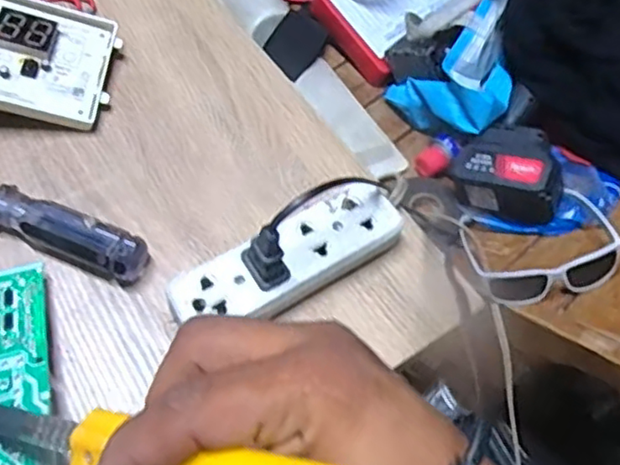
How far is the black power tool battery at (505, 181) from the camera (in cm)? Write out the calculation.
Opposite edges: (447, 175), (561, 175)
Real size ≈ 13.8 cm
Size in the image = 561 − 447 = 114 px
Focal length ≈ 630 px
Distance = focal length × real size ÷ size in the image = 630 × 13.8 ÷ 114 = 76.3 cm
